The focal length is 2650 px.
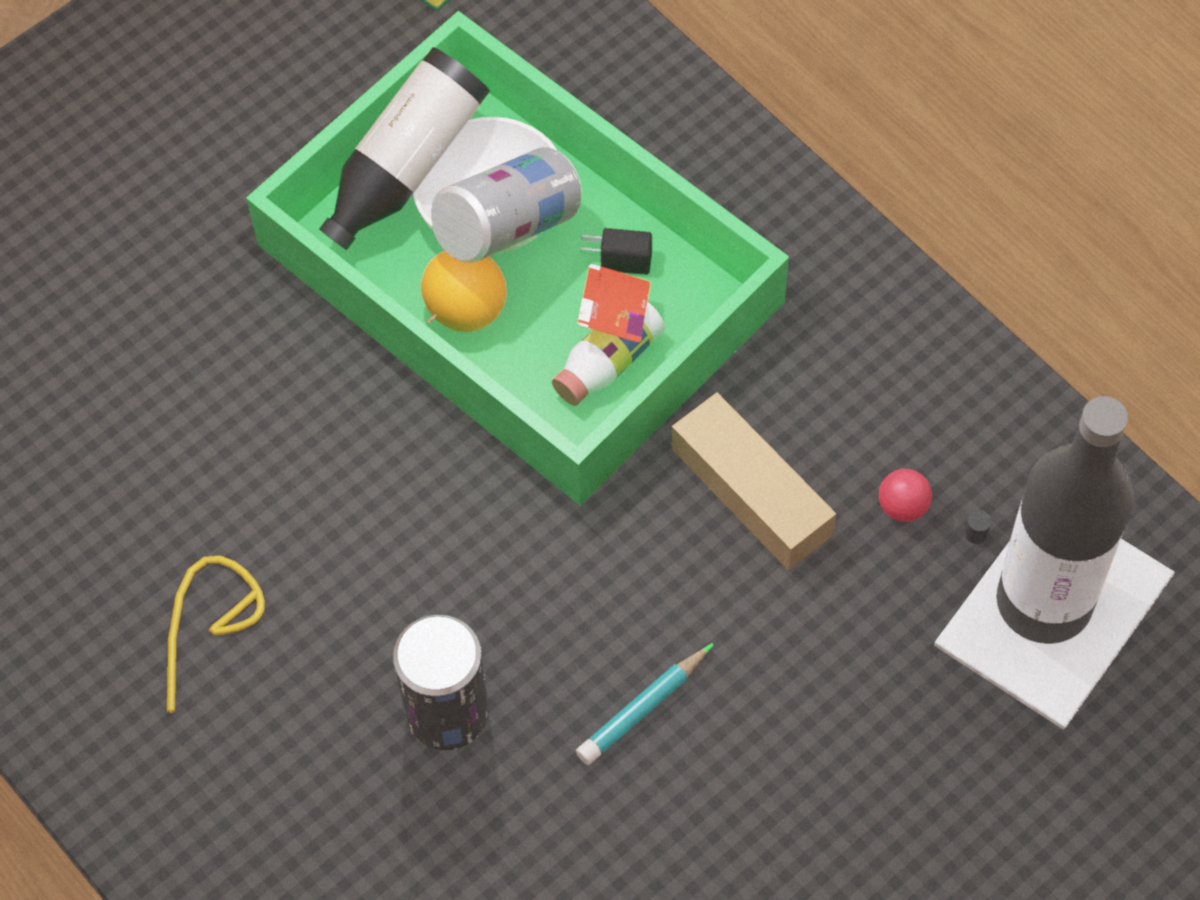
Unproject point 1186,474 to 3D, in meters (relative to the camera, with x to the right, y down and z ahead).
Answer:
(0.683, 0.029, 3.082)

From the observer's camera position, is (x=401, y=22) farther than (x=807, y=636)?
Yes

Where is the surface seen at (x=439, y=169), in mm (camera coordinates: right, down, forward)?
(-140, -245, 2307)

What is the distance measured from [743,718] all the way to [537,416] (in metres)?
0.293

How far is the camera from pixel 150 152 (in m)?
2.349

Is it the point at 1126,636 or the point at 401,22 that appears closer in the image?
the point at 1126,636

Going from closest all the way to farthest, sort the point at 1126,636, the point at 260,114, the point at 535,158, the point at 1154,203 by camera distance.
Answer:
the point at 1126,636
the point at 535,158
the point at 260,114
the point at 1154,203

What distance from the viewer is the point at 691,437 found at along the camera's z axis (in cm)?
216.4

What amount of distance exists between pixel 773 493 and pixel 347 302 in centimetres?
40.2

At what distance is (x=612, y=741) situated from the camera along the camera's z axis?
2075 mm

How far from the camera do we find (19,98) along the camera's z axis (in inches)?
93.63

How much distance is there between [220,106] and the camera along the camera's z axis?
93.35 inches

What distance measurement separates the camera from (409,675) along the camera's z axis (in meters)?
1.983

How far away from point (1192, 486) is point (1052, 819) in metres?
1.105

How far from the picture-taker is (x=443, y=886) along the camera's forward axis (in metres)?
2.034

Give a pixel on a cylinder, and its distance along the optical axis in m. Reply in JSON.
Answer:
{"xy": [977, 527], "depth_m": 2.141}

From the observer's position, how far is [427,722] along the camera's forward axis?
203.3 cm

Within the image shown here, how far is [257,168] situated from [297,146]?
41 millimetres
